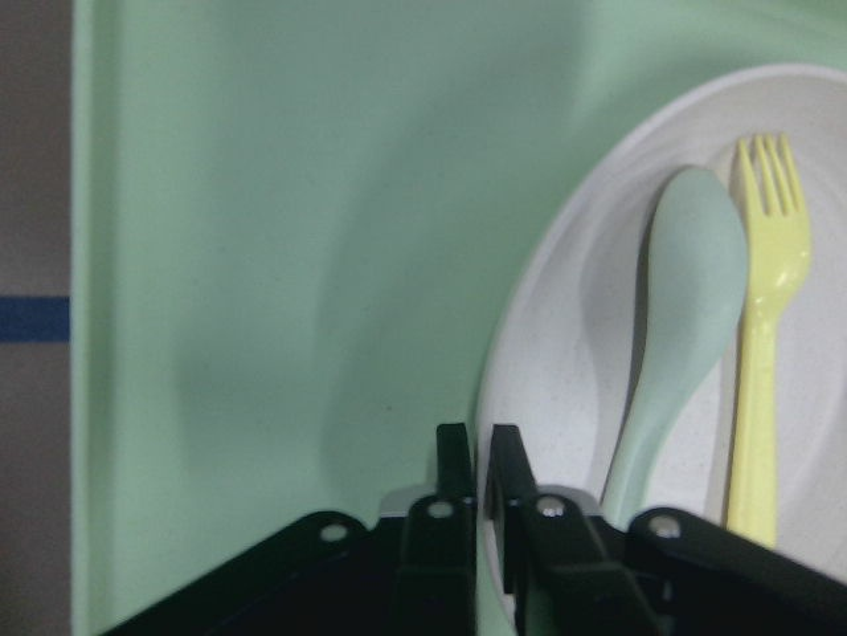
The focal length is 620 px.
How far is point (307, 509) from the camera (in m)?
0.116
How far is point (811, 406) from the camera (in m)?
0.237
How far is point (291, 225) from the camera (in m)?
0.155
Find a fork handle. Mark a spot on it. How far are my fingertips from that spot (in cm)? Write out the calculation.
Where the fingertips would meet: at (478, 466), depth ≈ 15.9 cm
Fork handle: at (751, 506), depth ≈ 21.3 cm
Forward = object depth - fingertip depth = 21.3 - 15.9 = 5.4 cm
Right of the fingertips ≈ 9.8 cm
Down from the fingertips ≈ 2.7 cm
Total distance = √(forward² + right² + down²) = √(5.4² + 9.8² + 2.7²) = 11.5 cm
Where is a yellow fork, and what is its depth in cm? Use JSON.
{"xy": [772, 202], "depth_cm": 18.7}
